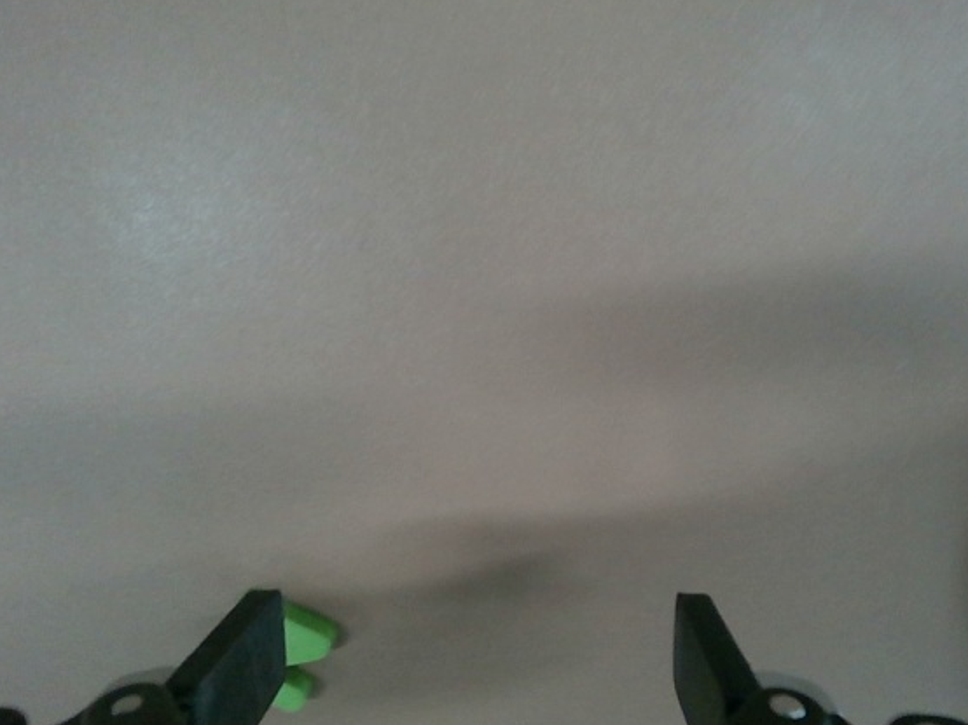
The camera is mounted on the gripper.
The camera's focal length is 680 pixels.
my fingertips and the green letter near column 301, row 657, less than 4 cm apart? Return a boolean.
false

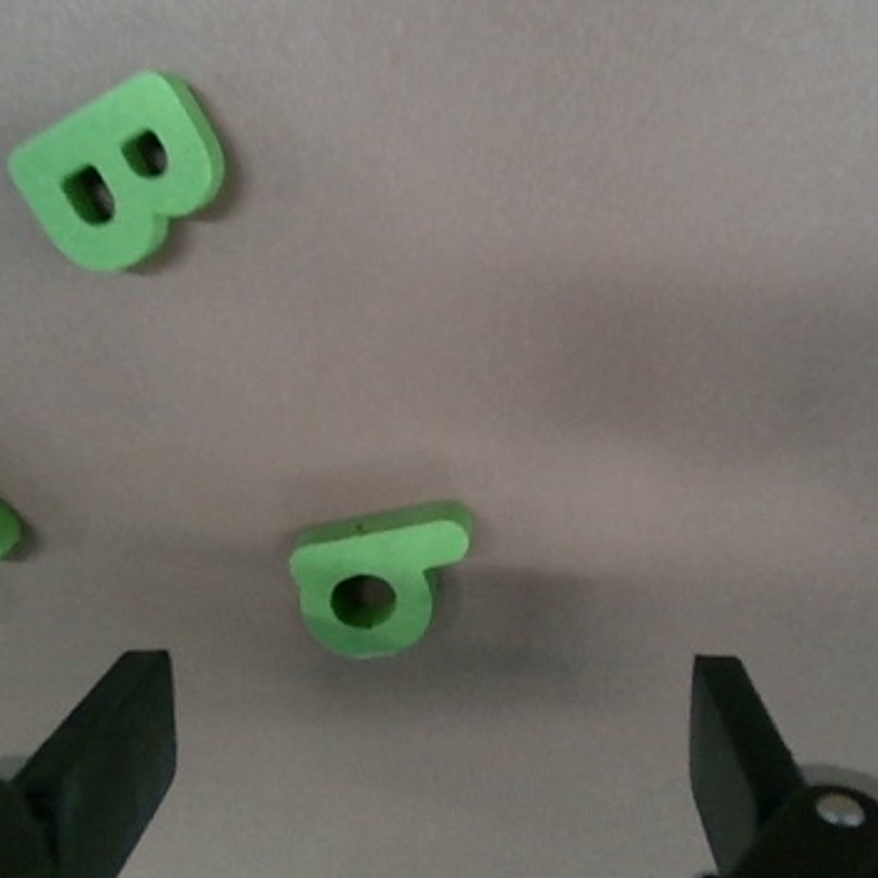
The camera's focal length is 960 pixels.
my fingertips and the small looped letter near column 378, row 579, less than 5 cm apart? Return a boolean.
true

